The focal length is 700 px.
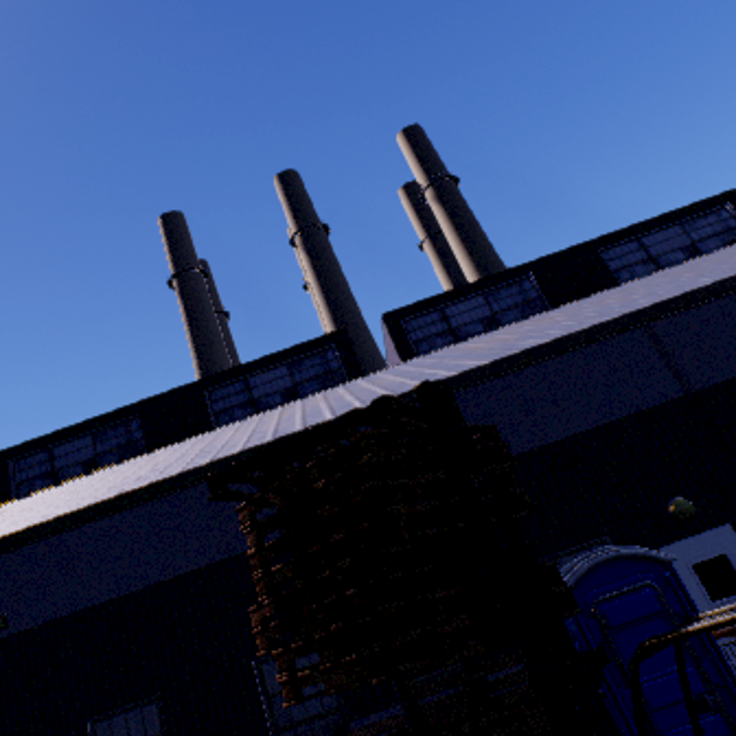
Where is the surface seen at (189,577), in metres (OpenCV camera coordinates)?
(-3.92, 4.38, 15.45)

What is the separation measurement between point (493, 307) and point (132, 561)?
11.8 m

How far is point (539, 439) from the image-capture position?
1624cm

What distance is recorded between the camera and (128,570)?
15.5 metres

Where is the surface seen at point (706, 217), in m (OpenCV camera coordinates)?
(9.53, -4.49, 21.47)

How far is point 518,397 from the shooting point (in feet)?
54.3

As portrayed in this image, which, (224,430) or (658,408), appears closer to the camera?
(224,430)

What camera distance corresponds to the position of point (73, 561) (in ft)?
51.2

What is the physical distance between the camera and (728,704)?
9.47 m

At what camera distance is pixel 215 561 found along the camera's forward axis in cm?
1554

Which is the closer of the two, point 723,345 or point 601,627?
point 601,627

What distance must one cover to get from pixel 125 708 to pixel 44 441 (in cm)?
805

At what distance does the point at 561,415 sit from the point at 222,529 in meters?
7.79

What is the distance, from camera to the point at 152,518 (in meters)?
15.9

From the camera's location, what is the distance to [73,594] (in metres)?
15.4

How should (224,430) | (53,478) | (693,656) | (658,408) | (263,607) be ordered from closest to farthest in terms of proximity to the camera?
(263,607), (693,656), (224,430), (658,408), (53,478)

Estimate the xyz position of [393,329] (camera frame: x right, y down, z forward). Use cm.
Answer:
(59, -120, 2047)

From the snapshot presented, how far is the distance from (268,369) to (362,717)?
9058mm

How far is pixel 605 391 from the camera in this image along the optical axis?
16555 mm

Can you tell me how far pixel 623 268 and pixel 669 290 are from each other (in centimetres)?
954

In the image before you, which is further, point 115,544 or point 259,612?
point 115,544

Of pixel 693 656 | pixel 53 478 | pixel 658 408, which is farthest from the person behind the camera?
pixel 53 478

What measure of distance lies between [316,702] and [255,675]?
127cm
